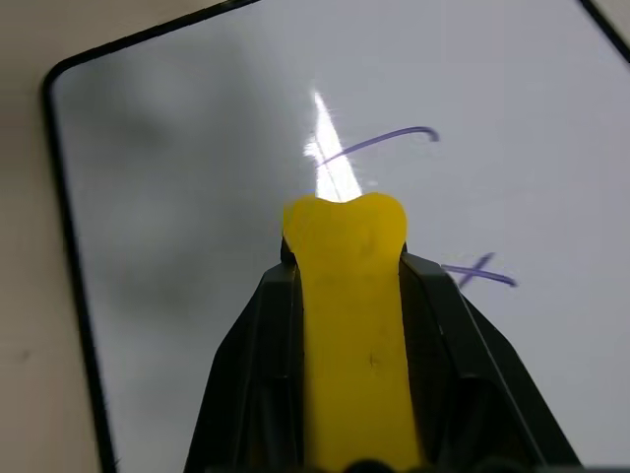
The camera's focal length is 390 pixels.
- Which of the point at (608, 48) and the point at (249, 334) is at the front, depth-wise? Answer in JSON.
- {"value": "point at (249, 334)"}
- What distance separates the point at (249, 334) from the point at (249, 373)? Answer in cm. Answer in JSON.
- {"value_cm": 0.8}
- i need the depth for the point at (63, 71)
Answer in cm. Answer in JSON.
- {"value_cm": 16.6}
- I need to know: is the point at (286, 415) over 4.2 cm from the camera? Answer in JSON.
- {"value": true}
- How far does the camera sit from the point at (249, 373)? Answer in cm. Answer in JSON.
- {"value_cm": 6.2}
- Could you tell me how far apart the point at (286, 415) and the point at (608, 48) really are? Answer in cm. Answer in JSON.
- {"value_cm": 20.2}
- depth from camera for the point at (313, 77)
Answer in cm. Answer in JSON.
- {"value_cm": 16.5}
